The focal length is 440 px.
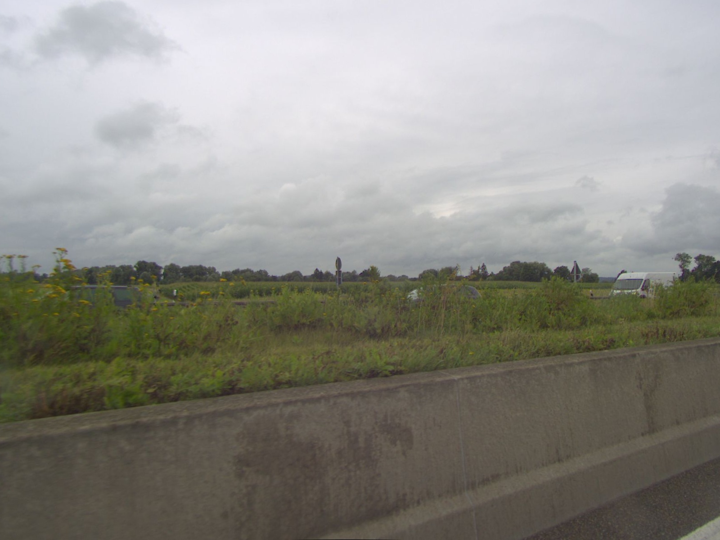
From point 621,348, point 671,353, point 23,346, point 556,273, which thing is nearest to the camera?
point 23,346

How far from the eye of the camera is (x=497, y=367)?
9.05ft

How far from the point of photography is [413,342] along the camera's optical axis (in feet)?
12.2

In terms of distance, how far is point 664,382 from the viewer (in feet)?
12.1

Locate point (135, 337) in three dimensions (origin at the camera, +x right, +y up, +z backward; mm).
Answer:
(-1844, -532, -3595)

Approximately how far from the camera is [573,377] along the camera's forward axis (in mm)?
3090

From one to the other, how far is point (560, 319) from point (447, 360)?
3475 millimetres

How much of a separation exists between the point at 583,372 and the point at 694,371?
1.63 meters

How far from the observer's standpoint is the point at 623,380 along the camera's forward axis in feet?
11.2

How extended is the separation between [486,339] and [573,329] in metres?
1.71

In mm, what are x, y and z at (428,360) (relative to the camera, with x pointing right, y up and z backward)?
(415, -525, -2698)

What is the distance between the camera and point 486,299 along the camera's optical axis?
5783 millimetres

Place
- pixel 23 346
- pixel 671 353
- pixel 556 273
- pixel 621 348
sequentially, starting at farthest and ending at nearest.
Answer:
pixel 556 273, pixel 671 353, pixel 621 348, pixel 23 346

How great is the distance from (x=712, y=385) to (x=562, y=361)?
7.15ft

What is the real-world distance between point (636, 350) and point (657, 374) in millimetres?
305

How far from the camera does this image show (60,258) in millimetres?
3326

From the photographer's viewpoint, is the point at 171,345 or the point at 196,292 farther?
the point at 196,292

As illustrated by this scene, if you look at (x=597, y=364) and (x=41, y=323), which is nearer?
(x=41, y=323)

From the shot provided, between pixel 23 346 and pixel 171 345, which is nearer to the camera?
pixel 23 346

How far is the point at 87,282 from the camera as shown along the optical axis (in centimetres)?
339

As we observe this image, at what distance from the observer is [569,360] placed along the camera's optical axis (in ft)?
10.2

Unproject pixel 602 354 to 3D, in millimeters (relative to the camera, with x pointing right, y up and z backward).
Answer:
(1790, -599, -3306)

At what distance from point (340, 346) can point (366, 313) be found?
711mm
